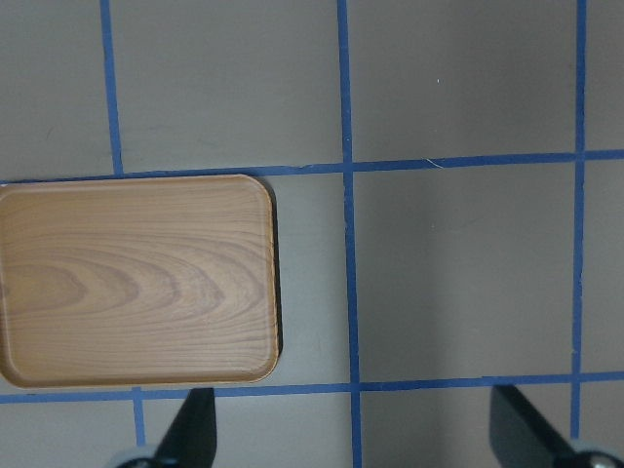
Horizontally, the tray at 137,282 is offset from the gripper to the left.
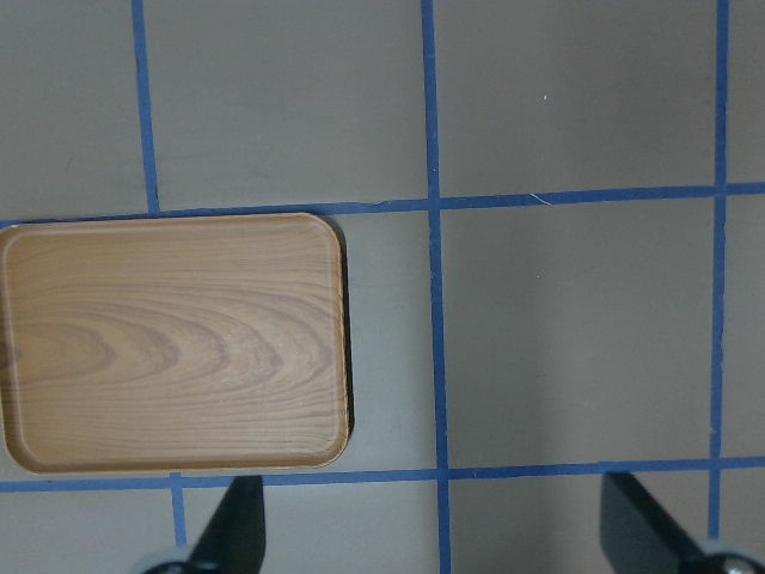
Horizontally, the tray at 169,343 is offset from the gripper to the left.
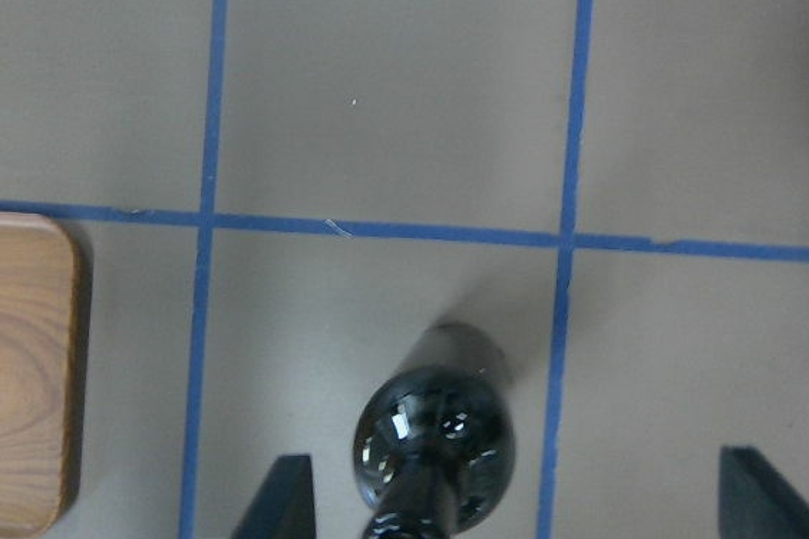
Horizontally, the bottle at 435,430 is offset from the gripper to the left.
